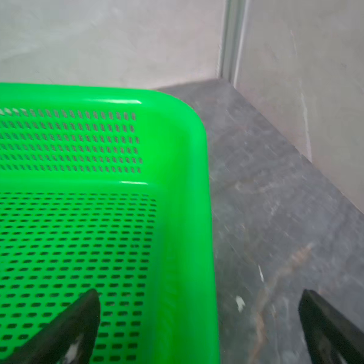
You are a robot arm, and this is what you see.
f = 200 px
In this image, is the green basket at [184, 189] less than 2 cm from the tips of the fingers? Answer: No
